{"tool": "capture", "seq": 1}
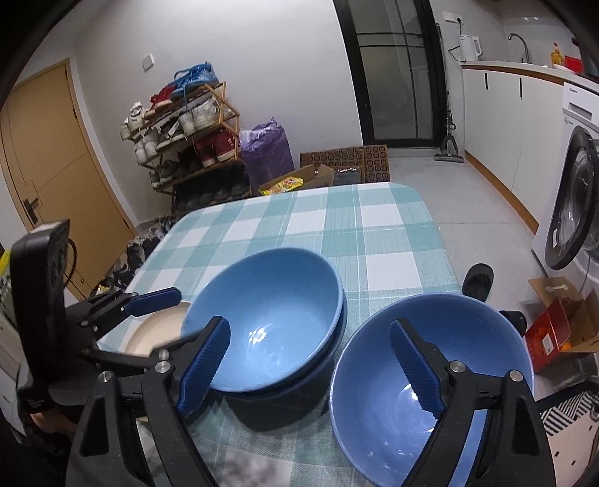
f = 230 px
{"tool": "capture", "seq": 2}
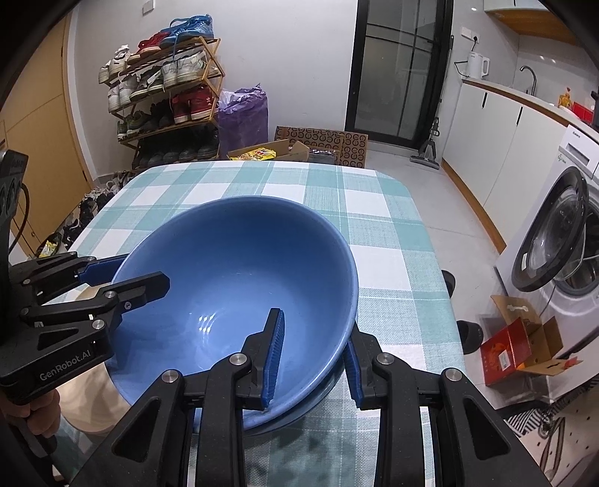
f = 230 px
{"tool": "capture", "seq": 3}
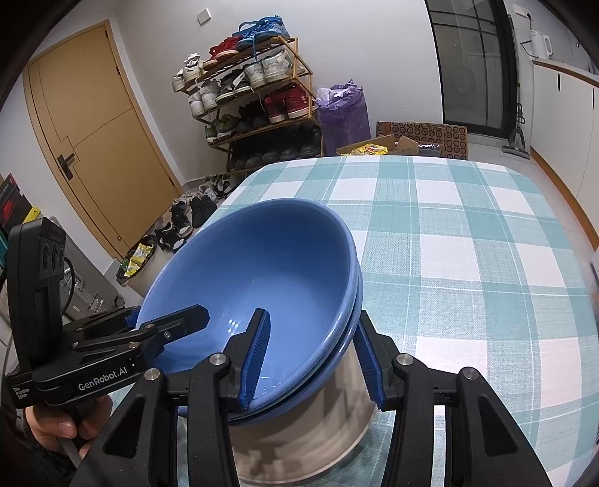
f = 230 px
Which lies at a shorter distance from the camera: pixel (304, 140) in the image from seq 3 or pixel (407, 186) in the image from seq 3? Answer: pixel (407, 186) in the image from seq 3
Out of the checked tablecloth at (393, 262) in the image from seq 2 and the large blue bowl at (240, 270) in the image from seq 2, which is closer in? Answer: the large blue bowl
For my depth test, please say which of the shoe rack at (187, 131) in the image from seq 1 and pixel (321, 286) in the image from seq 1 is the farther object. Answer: the shoe rack at (187, 131) in the image from seq 1
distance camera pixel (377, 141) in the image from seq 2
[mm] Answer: around 1708 millimetres
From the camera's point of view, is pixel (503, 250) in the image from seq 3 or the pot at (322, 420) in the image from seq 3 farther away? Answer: pixel (503, 250) in the image from seq 3
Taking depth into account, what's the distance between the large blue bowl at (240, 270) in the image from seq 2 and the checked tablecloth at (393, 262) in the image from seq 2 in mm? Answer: around 203 millimetres
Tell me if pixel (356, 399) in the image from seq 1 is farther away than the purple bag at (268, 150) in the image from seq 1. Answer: no
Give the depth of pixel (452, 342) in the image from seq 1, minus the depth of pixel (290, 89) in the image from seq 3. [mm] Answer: -656 millimetres
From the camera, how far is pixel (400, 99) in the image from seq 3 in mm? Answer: around 888 millimetres
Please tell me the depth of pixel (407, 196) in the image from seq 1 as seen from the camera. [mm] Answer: around 461 millimetres
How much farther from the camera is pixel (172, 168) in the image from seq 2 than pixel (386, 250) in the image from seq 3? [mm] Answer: 197 millimetres
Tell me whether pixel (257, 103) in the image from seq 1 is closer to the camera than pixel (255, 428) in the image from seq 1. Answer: no
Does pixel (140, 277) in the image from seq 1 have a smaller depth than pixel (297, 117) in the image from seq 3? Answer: yes
